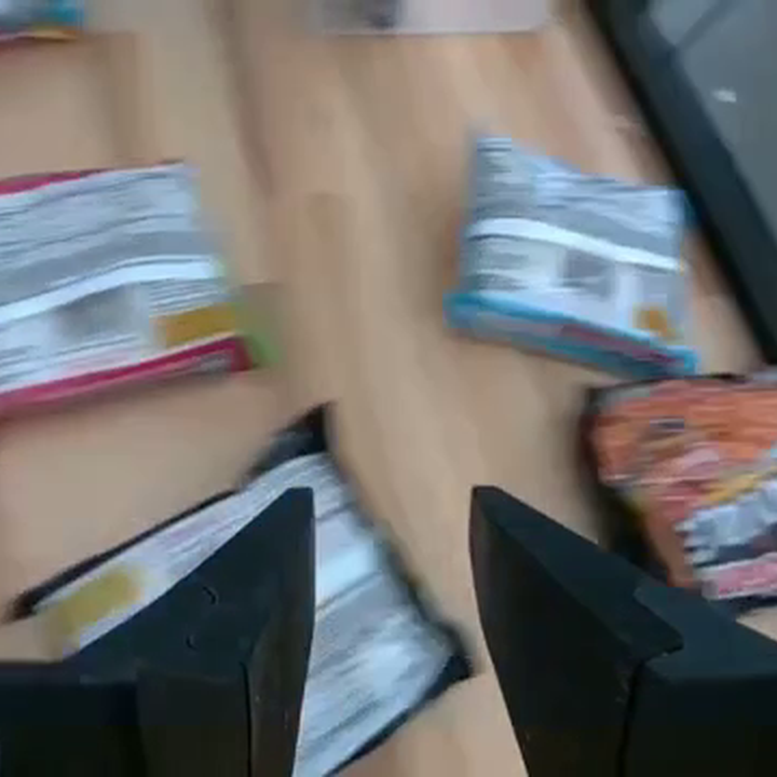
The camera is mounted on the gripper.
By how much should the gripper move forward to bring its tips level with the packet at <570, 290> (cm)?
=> about 23.6 cm
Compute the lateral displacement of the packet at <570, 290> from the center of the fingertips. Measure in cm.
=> 10.2 cm to the right
